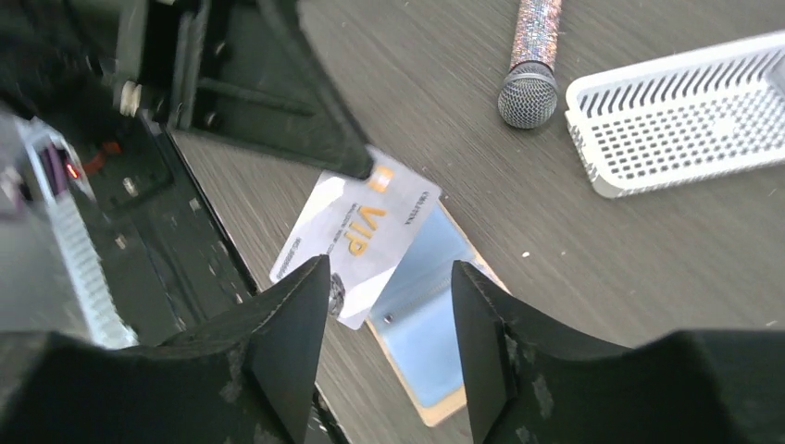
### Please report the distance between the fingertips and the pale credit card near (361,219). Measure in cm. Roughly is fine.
5 cm

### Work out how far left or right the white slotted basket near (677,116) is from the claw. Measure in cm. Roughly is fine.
Right 25 cm

